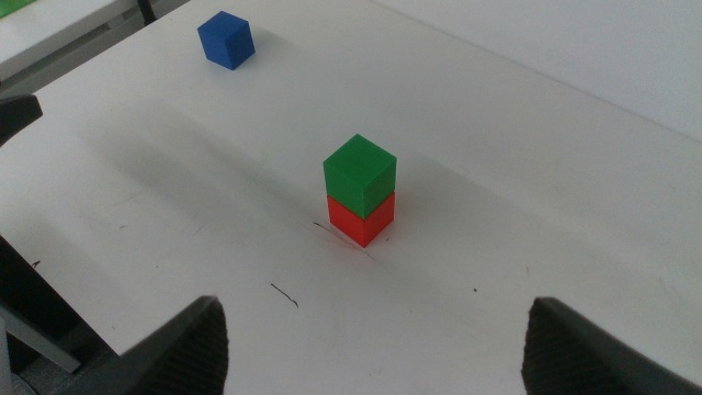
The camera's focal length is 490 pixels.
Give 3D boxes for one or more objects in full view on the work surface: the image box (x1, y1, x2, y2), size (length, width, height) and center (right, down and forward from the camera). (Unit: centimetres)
1. red cube: [327, 192, 395, 247], [6.8, 3.3, 4.9], [1.1, 2.7, 51.6] cm

